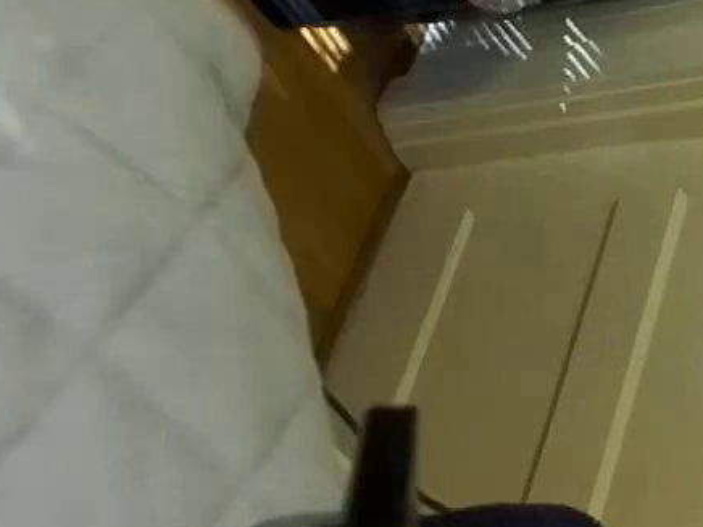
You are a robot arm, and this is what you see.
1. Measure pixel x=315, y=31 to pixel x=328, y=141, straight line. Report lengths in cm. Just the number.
17.1
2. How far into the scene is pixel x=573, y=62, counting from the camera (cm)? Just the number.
181.0
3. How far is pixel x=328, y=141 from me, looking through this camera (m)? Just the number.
1.910
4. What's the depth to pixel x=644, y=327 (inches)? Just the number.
60.5
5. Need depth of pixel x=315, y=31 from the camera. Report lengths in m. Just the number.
1.898
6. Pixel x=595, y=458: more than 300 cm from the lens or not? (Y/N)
N.
